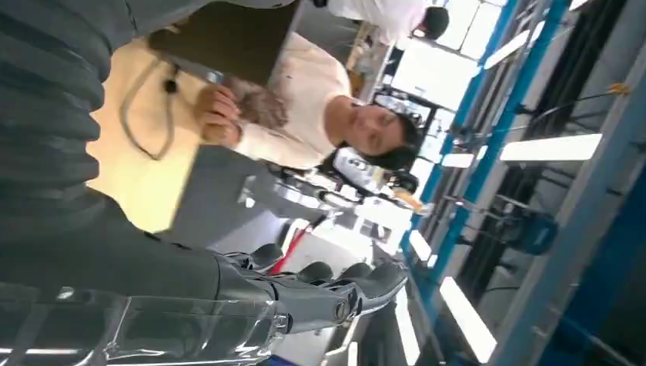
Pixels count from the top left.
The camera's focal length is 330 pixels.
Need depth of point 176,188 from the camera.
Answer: 78.8 cm
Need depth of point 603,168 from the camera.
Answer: 213.1 cm
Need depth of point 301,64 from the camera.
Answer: 106.7 cm
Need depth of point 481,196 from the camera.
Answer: 410.2 cm
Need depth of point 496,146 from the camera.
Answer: 400.3 cm
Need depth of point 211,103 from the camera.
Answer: 72.3 cm
